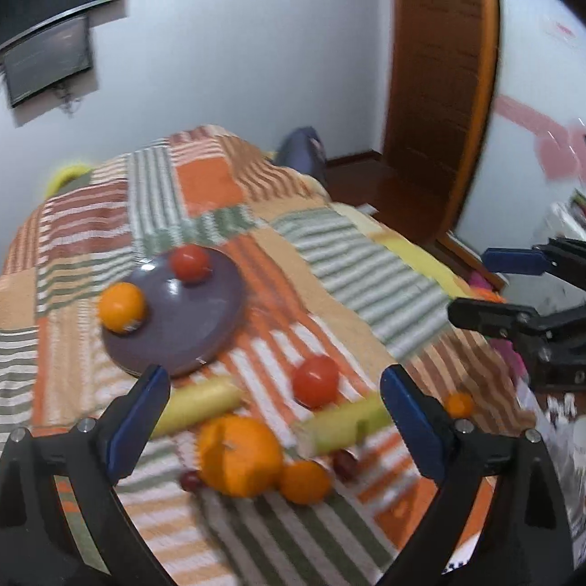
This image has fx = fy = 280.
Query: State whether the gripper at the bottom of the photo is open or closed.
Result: The gripper is open.
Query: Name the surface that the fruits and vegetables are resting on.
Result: A bed with a striped patchwork cover
Query: Find the true width of the tomato at <189, 262>.
Result: 0.049 meters
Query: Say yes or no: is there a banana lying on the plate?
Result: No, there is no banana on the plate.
